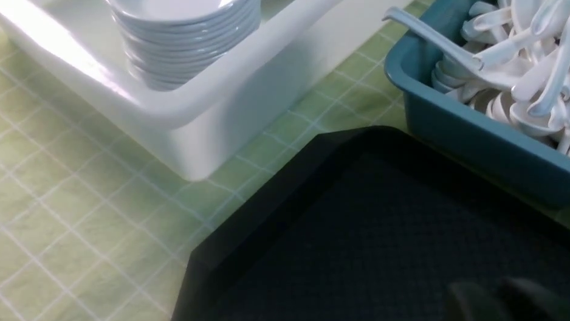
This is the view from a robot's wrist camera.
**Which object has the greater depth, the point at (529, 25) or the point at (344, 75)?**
The point at (344, 75).

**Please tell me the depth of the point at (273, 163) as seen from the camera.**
54.2 centimeters.

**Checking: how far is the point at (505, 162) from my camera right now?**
47.9 centimeters.

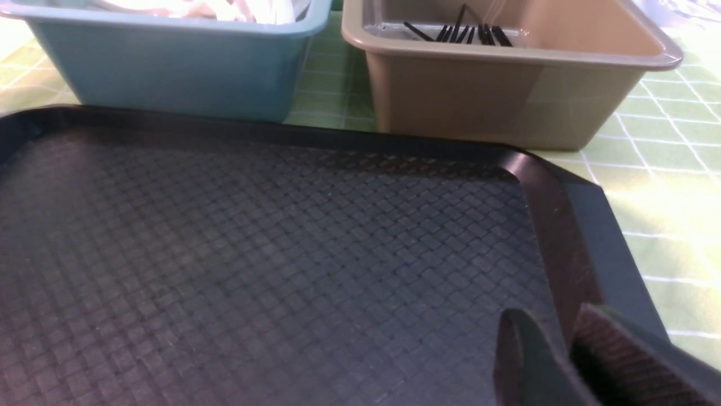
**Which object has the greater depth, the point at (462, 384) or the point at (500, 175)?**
The point at (500, 175).

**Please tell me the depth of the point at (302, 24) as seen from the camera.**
34.9 centimeters.

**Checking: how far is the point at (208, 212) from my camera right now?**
32.6 centimeters.

